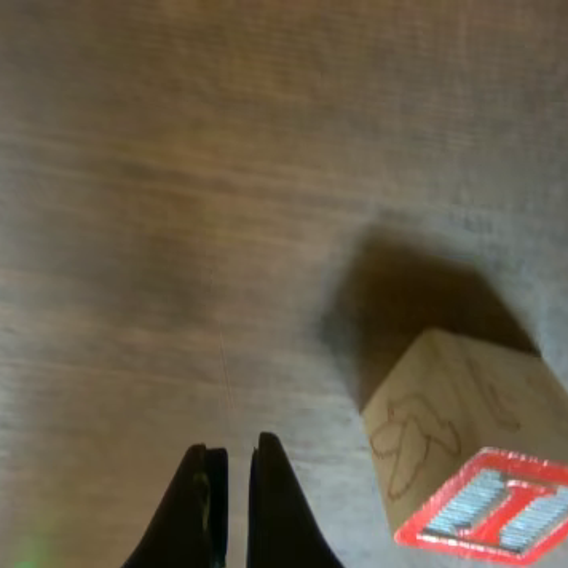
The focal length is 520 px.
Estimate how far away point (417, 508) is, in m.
0.092
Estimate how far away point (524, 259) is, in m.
0.097
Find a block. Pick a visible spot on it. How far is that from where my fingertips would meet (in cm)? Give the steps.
Where the fingertips would meet: pixel (214, 471), depth ≈ 9.5 cm
Block: pixel (493, 468), depth ≈ 8.5 cm
Forward = object depth - fingertip depth = 8.5 - 9.5 = -1.0 cm
Right of the fingertips ≈ 4.6 cm
Down from the fingertips ≈ -0.4 cm
Distance = √(forward² + right² + down²) = √((-1.0)² + 4.6² + (-0.4)²) = 4.7 cm
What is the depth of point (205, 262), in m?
0.100
